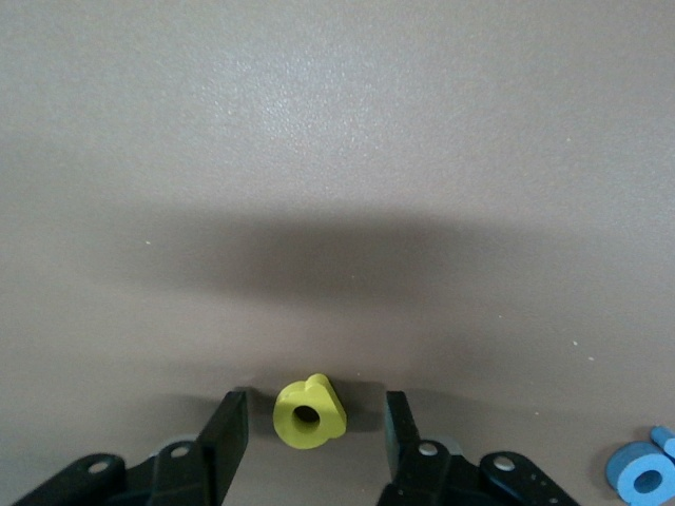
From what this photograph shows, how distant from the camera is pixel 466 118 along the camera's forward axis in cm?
13.9

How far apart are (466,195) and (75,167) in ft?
0.450

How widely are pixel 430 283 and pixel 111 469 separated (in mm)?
113

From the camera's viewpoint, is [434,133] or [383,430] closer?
[434,133]

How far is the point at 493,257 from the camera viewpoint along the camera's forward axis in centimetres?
14.9

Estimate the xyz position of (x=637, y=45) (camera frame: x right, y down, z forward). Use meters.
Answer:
(0.099, -0.071, 0.136)

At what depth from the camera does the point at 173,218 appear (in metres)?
0.145

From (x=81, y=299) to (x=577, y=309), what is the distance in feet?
0.608

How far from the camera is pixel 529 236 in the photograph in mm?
148

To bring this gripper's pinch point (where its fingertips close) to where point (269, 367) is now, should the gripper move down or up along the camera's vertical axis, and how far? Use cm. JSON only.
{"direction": "up", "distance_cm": 2.0}

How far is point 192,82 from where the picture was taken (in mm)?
136

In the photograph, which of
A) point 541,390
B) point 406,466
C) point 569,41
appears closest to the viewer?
point 406,466

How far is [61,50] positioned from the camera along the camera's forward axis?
0.438ft

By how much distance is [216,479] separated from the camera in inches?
4.77

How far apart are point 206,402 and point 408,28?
0.154 m

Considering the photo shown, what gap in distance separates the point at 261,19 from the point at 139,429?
158 mm

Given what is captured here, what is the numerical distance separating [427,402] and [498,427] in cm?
3.1

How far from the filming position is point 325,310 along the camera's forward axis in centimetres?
15.2

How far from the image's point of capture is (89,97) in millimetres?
136

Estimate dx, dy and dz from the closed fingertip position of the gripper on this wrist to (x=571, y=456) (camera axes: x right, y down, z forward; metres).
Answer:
(0.105, 0.019, 0.002)

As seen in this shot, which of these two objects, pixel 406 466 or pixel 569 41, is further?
pixel 569 41

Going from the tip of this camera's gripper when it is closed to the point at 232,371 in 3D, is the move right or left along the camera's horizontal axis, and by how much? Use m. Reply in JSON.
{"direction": "left", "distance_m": 0.031}

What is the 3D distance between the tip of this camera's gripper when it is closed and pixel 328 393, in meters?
0.019

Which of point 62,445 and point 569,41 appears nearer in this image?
point 569,41

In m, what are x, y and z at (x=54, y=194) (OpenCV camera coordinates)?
(-0.101, -0.022, 0.142)

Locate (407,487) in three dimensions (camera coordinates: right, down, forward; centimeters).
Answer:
(1.5, 5.2, 9.1)

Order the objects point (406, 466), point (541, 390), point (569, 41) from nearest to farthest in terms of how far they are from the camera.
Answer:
point (406, 466) → point (569, 41) → point (541, 390)
